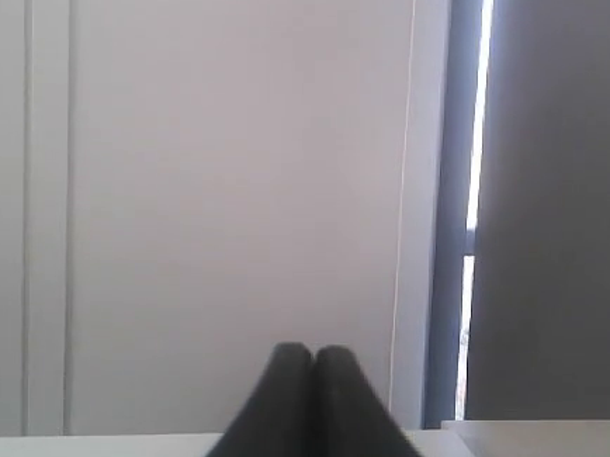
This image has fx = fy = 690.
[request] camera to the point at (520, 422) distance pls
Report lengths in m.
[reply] Estimated at 0.833 m.
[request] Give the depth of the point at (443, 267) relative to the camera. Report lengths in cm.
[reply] Estimated at 95.5 cm.
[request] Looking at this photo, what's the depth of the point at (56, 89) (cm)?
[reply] 86.4 cm from the camera.
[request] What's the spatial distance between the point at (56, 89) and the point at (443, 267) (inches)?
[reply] Around 21.9 in, point to point.
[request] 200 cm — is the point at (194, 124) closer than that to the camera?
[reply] Yes.
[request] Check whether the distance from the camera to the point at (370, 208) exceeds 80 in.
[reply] No.
